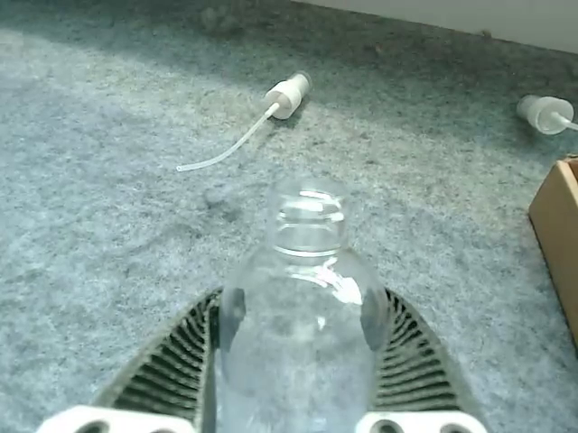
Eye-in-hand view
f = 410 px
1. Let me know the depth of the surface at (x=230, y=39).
About 38 cm
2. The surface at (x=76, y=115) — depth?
About 30 cm
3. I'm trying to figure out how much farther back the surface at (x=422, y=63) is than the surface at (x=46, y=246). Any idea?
About 13 cm
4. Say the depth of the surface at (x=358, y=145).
About 29 cm
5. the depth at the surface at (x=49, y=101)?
About 31 cm
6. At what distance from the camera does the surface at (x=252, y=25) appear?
About 39 cm
